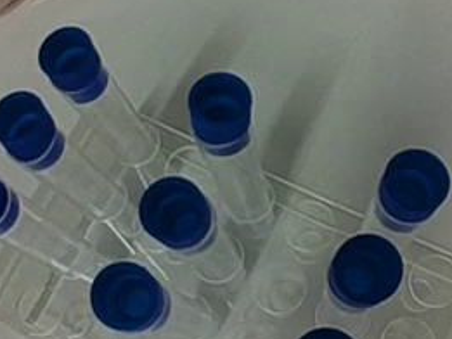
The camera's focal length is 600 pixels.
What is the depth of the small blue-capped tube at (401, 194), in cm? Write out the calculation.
True size ≈ 1.2 cm
Endpoints: (379, 183), (436, 212)
Size in the image = √((436 − 379)² + (212 − 183)²) = 64 px
Depth = focal length × true size / size in the image = 600 × 1.2 / 64 = 11.2 cm
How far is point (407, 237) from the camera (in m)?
0.190
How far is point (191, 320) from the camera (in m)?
0.181
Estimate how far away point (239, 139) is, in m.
0.121
